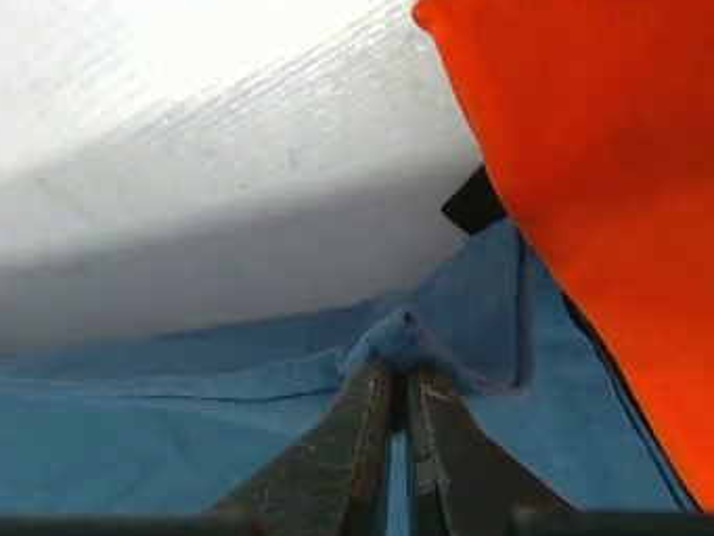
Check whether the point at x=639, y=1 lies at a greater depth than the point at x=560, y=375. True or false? False.
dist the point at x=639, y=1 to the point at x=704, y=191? Approximately 40 millimetres.
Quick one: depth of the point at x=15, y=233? Approximately 269 millimetres.
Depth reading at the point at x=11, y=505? Approximately 339 millimetres.
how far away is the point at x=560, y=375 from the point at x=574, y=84 Approximately 104 millimetres.
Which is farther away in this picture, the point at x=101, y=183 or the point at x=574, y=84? The point at x=101, y=183.
